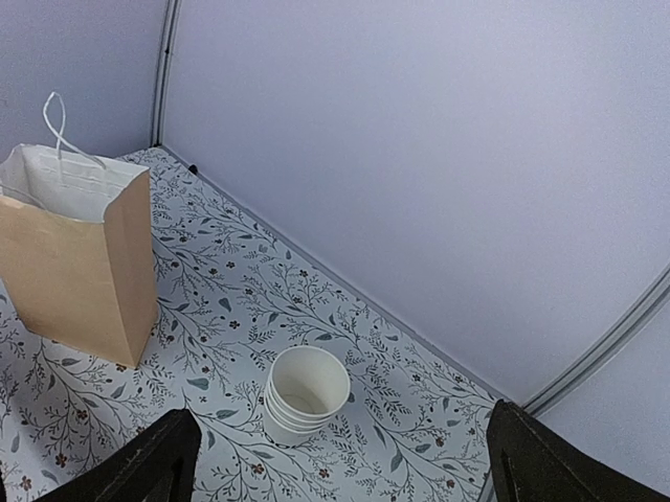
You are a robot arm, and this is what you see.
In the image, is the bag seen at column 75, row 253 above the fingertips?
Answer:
Yes.
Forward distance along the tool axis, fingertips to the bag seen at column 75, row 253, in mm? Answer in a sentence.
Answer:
Looking down the gripper's axis, the fingertips are behind the bag seen at column 75, row 253 by 208 millimeters.
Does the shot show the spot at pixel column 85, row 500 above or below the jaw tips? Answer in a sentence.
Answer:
The spot at pixel column 85, row 500 appears below the jaw tips in the shot.
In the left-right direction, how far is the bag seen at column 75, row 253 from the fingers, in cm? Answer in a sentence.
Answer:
The left/right displacement of the bag seen at column 75, row 253 relative to the tool tip is 27 centimeters to the left.
